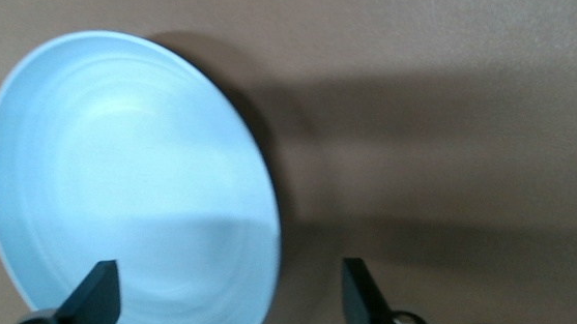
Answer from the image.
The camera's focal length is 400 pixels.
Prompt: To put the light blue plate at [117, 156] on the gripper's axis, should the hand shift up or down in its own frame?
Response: up

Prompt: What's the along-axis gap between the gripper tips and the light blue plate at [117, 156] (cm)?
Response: about 8.1 cm

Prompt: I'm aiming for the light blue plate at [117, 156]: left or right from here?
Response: left

